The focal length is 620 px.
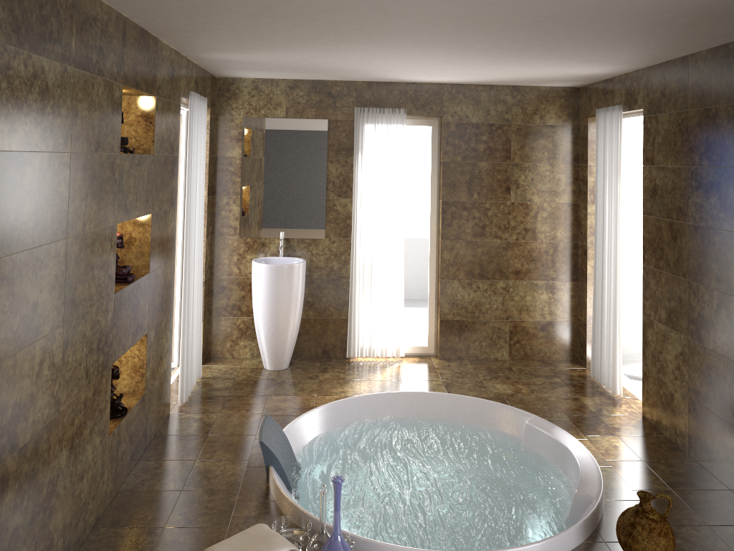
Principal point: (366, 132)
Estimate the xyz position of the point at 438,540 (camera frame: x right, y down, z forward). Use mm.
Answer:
(320, 1830, 2783)

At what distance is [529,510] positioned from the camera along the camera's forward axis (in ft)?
10.0

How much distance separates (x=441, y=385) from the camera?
4932mm

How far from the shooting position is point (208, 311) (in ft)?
18.1

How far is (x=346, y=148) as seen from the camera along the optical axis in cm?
562

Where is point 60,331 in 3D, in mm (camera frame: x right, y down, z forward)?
(-1260, 815, 2548)

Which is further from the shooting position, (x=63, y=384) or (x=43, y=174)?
(x=63, y=384)

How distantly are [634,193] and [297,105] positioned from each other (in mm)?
3050

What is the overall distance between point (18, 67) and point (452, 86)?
4055 millimetres

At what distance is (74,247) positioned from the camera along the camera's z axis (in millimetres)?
2661

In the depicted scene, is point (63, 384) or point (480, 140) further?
point (480, 140)

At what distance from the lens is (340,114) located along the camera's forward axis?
5633 millimetres

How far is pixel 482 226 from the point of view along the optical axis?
18.5 feet

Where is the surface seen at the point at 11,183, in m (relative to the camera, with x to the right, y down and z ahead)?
(-1.23, 0.17, 2.14)

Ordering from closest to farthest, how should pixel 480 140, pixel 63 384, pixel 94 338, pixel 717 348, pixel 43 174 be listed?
pixel 43 174
pixel 63 384
pixel 94 338
pixel 717 348
pixel 480 140

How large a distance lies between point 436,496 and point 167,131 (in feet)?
8.69

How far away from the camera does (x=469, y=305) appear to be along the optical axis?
561cm

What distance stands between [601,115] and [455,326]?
2259 millimetres

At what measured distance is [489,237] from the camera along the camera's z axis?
5644 millimetres

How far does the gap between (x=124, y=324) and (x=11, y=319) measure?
122cm

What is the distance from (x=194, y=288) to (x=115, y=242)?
1750 millimetres

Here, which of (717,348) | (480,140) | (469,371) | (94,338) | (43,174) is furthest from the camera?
(480,140)

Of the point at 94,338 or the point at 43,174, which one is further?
the point at 94,338
